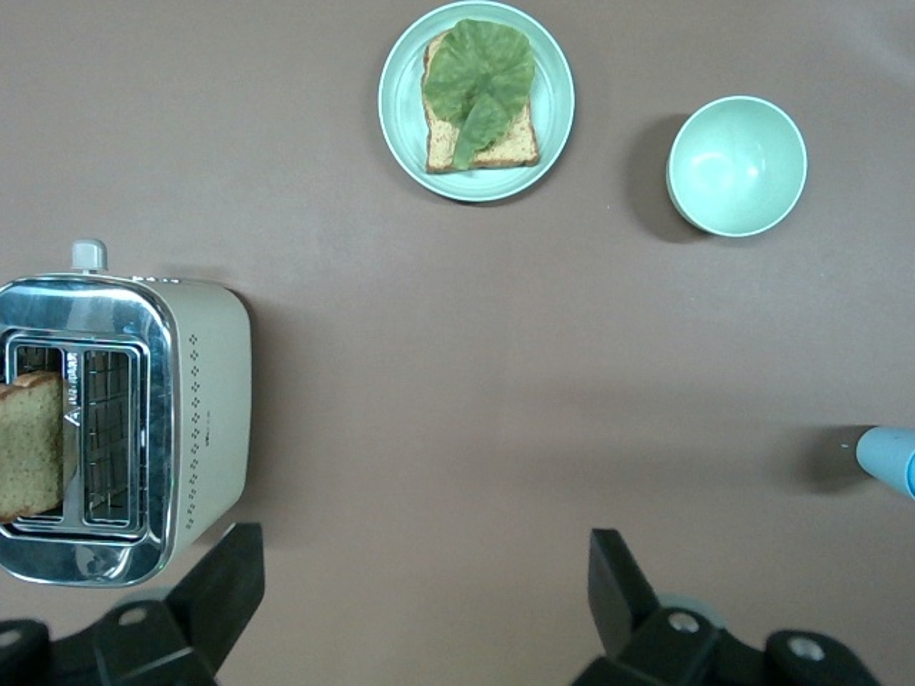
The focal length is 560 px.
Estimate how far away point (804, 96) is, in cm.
57.9
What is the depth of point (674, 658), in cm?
9.6
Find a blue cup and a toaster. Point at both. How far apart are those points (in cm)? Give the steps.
Blue cup: pixel (888, 446), depth ≈ 56.3 cm
Toaster: pixel (150, 350), depth ≈ 43.1 cm
Gap across the image ≈ 68.8 cm
Depth gap = 56.3 - 43.1 = 13.2 cm
Total distance = √(gap across the image² + depth gap²) = √(68.8² + 13.2²) = 70.1 cm
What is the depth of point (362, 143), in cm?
58.2
